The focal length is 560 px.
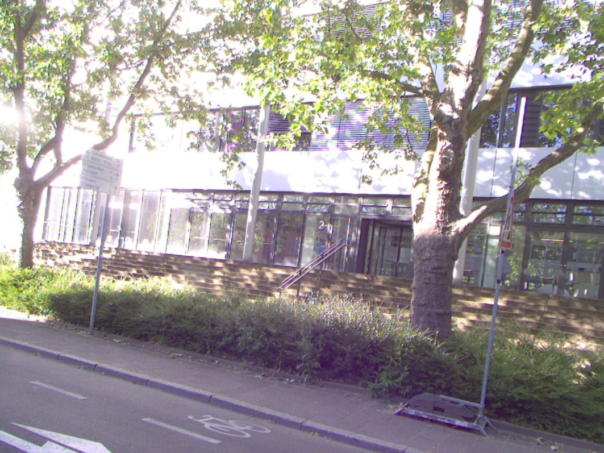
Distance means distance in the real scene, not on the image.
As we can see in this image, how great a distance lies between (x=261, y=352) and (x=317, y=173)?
1526 centimetres

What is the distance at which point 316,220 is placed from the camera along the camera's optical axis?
24.8 meters

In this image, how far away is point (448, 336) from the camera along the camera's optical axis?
28.6ft

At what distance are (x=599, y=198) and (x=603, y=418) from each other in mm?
13426

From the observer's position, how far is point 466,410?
7.11 meters

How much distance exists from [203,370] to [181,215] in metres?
20.2

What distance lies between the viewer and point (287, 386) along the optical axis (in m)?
8.39

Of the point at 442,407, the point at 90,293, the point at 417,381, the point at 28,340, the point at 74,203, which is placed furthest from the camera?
the point at 74,203

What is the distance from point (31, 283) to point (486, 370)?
10.4m

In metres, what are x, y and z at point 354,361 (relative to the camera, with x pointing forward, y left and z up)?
(8.50, -0.80, -1.99)

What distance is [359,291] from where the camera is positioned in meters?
16.9

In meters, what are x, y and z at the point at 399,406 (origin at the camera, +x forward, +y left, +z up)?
(7.92, -1.39, -2.46)

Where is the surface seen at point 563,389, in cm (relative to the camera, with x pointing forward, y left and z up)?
(751, -344, -207)

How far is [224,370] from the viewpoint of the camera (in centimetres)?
911

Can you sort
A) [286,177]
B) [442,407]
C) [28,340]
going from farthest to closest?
[286,177] > [28,340] > [442,407]

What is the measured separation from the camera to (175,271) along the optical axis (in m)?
19.9

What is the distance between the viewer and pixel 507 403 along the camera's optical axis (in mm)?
7510

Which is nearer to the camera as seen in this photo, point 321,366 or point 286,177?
point 321,366

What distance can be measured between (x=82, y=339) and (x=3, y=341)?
1.51m

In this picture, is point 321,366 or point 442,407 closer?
point 442,407

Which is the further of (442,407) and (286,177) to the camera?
(286,177)

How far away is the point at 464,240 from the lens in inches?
350

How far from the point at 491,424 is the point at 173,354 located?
18.1 feet
